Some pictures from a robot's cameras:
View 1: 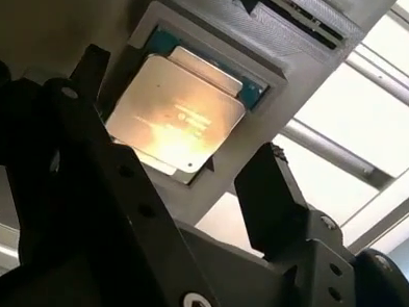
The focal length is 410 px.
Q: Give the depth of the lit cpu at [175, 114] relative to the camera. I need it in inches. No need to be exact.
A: 6 inches
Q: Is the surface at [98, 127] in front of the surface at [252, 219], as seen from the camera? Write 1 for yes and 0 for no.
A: 1
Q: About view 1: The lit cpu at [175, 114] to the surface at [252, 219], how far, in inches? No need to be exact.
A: 2 inches
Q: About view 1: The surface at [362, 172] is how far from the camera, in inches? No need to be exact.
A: 8 inches
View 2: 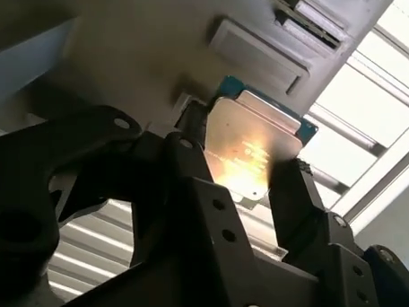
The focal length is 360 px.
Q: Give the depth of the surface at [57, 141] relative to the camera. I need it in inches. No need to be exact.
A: 4 inches
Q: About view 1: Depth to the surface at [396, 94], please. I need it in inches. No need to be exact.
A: 7 inches
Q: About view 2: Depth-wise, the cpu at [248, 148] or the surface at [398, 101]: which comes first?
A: the cpu at [248, 148]
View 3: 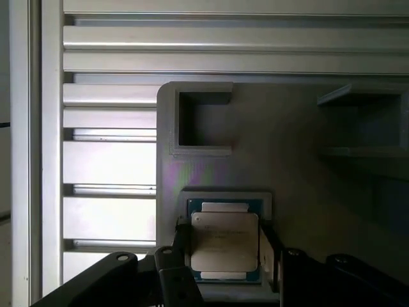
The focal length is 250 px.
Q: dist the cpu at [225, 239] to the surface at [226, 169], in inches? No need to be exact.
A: 2 inches
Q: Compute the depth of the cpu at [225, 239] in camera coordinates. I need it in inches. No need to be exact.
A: 6 inches
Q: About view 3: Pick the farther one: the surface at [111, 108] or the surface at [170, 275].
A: the surface at [111, 108]
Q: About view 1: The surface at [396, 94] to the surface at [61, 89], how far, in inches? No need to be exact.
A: 6 inches
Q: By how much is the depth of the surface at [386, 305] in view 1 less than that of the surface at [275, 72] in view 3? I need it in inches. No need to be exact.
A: 3 inches
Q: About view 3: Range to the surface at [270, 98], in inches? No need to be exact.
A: 7 inches
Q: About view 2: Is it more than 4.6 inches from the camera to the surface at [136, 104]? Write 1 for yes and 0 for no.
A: 1
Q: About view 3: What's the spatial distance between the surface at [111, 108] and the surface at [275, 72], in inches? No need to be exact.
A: 5 inches
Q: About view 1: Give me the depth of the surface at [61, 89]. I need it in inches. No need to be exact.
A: 4 inches
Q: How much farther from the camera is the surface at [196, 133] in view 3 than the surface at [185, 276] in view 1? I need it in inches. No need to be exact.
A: 4 inches
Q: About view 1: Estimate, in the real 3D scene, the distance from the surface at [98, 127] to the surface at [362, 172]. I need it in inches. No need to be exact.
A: 6 inches
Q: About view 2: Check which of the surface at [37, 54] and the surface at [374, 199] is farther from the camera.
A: the surface at [374, 199]
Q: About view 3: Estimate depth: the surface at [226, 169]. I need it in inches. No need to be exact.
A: 7 inches
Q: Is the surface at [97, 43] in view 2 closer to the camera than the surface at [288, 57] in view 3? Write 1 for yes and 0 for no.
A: 0
